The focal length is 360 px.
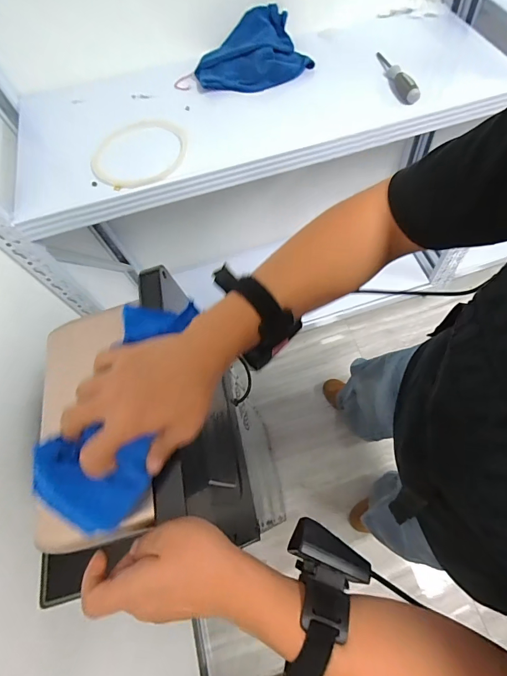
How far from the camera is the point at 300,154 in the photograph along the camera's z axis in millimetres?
683

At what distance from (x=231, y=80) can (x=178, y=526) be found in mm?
830

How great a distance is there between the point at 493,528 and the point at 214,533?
0.216m

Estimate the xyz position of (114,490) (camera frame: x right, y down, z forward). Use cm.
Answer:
(-11.3, 12.4, 33.0)

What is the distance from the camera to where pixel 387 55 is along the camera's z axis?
781 mm

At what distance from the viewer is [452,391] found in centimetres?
32.4

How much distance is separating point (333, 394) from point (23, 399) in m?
0.912

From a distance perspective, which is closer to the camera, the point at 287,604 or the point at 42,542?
the point at 287,604

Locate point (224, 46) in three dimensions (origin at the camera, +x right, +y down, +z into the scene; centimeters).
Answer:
(-6.2, -65.3, 75.9)

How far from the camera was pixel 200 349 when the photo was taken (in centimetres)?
31.8

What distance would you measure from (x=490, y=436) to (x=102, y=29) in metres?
1.215

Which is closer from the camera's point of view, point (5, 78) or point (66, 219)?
point (66, 219)

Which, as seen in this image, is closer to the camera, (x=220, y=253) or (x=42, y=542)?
(x=42, y=542)

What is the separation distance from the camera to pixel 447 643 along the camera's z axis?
0.272m

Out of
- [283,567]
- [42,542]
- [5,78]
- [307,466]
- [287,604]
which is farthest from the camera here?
[307,466]

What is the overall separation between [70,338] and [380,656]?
41.0 cm

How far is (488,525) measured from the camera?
0.278 m

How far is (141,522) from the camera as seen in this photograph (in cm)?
35.4

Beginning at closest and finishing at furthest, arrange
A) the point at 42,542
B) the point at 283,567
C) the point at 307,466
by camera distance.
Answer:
1. the point at 42,542
2. the point at 283,567
3. the point at 307,466

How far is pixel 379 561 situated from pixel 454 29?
57.70 inches

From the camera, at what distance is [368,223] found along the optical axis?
311 millimetres

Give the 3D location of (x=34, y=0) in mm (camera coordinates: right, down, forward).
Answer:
(-501, -782, 819)

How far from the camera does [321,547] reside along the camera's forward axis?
1.067ft
